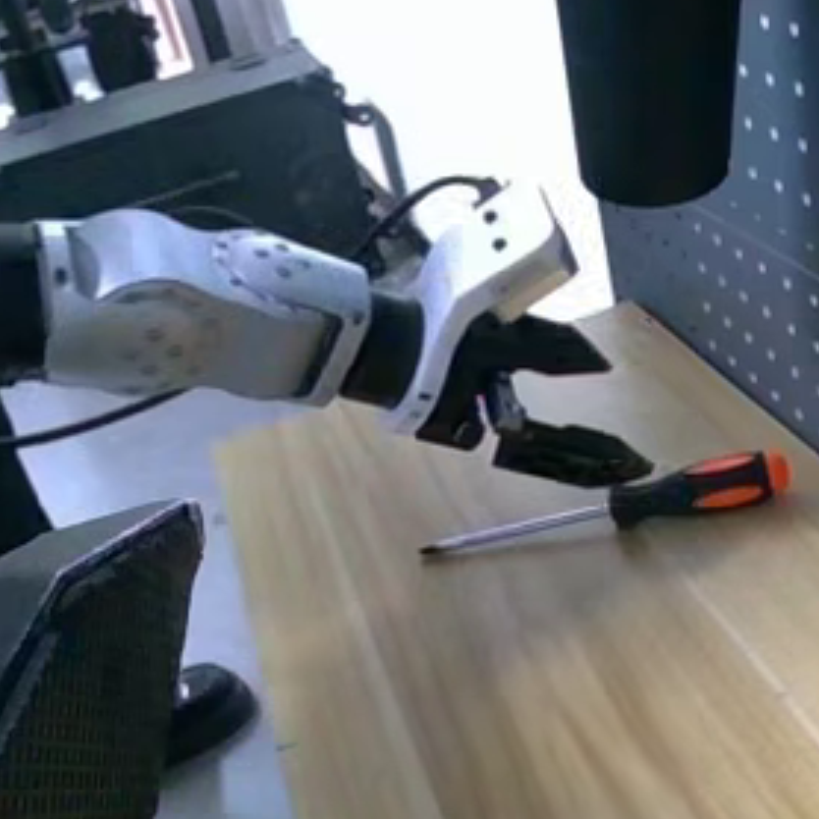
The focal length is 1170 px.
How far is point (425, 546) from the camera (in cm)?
58.2
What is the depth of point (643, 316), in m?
0.748
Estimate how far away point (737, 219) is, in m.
0.578
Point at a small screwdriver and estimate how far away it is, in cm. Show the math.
Location: (740, 481)
Edges: (435, 542), (787, 472)
Apparent size = sqrt((787 - 435)^2 + (542 - 472)^2) = 359 px
Physical size: about 17.6 cm
Distance from the camera = focal length * physical size / apparent size = 1170 * 17.6 / 359 = 57.4 cm
